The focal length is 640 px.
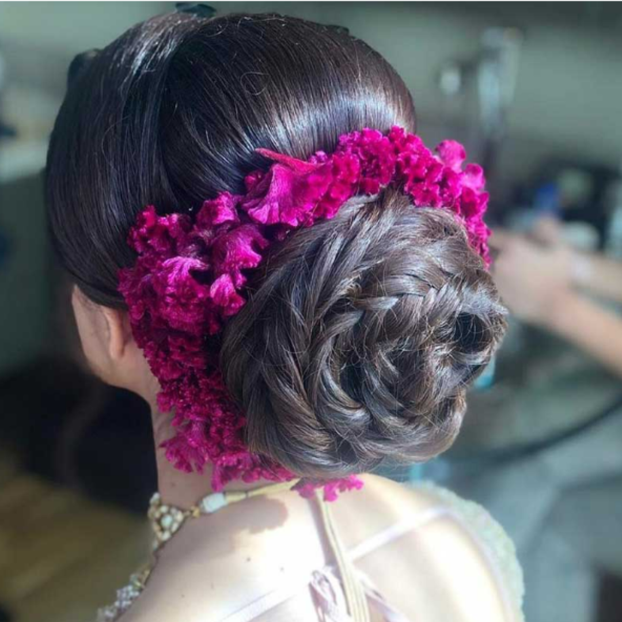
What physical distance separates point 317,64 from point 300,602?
470 millimetres

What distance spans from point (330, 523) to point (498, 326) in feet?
0.92

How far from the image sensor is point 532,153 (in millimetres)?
911

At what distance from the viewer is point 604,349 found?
0.88 metres

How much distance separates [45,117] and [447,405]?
0.67 meters

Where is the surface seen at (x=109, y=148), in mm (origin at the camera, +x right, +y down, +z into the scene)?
(-167, -135, 532)

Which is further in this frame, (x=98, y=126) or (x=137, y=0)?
(x=137, y=0)

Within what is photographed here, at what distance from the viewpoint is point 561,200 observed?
91 cm

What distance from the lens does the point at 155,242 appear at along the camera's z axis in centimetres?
47

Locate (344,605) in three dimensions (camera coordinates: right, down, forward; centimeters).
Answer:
(3, 27, 59)

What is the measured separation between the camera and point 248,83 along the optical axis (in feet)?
1.59

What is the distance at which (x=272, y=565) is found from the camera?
23.4 inches

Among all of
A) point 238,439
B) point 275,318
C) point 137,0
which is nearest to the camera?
point 275,318

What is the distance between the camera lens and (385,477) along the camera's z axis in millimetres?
712

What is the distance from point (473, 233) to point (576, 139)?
485 millimetres

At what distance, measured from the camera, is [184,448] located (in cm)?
54

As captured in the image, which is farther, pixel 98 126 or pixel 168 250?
pixel 98 126

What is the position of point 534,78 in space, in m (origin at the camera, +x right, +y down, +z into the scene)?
(0.31, -0.32, 0.89)

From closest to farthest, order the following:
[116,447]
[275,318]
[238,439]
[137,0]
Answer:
[275,318], [238,439], [137,0], [116,447]

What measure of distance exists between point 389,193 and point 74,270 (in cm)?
31

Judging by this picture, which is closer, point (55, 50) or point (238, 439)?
point (238, 439)

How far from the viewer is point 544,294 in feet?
2.84

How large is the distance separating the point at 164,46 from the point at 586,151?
24.5 inches
